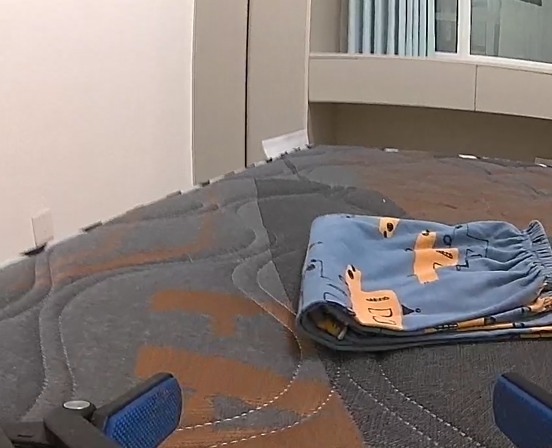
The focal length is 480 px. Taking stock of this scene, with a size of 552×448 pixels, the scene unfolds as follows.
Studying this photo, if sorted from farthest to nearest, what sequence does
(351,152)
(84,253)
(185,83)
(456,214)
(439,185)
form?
(185,83), (351,152), (439,185), (456,214), (84,253)

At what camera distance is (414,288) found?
33.8cm

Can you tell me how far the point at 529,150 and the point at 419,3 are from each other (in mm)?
902

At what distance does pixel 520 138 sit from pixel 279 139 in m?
1.331

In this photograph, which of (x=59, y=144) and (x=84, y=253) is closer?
(x=84, y=253)

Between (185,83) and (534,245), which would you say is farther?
(185,83)

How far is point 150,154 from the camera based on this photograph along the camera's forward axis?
1.935 metres

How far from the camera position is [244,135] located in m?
2.131

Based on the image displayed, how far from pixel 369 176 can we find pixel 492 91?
1.103 meters

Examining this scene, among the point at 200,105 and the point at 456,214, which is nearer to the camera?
the point at 456,214

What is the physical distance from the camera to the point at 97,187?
167.0 cm

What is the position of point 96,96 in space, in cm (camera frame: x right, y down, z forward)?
(-64.4, -45.8, 161.0)

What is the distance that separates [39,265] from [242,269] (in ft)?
0.715

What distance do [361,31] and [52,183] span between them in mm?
1627

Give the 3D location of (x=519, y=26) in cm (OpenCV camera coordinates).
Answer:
(130.4, -113.4, 229.6)

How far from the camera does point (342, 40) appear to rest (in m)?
2.348

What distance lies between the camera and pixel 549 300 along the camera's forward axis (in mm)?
315

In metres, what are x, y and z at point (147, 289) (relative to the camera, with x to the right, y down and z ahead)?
(-0.108, 0.052, 0.391)

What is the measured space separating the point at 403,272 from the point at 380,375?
0.376 ft

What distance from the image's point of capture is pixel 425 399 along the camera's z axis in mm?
250

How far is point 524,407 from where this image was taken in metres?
0.107

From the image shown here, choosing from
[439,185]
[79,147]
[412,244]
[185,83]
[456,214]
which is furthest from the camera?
[185,83]

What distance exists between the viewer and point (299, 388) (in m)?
0.263
